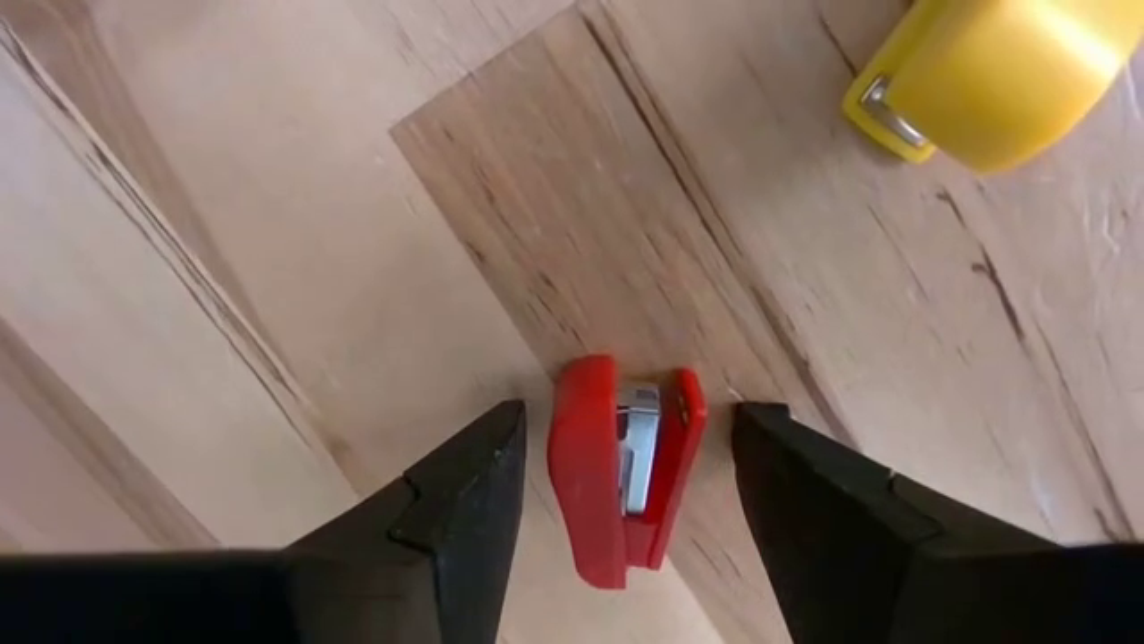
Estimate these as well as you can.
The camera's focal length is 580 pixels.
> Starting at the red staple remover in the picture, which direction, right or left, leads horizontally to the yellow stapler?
right
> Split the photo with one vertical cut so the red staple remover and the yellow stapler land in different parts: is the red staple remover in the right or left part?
left
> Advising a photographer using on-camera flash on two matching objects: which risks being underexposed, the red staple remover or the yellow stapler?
the red staple remover
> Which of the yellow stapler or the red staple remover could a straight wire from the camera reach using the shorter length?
the yellow stapler
